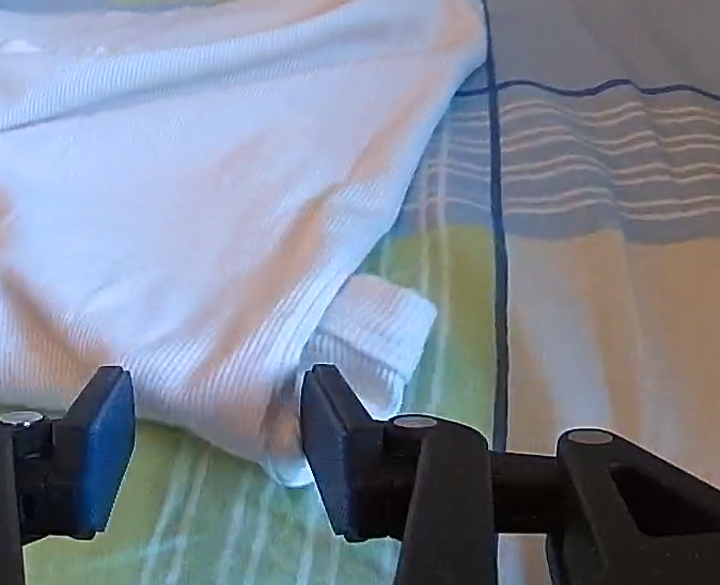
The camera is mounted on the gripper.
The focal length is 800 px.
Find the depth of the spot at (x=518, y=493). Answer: about 3.7 in
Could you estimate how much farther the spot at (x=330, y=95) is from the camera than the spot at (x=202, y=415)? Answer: about 3.5 in
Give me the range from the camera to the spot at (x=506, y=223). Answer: about 9.0 in
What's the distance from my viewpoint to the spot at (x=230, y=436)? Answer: about 6.9 in
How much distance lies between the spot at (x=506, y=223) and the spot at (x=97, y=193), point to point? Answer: about 5.0 in
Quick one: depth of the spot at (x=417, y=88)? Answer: about 10.4 in
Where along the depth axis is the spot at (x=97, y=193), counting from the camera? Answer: about 9.5 in
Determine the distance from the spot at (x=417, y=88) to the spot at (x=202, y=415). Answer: about 5.6 in
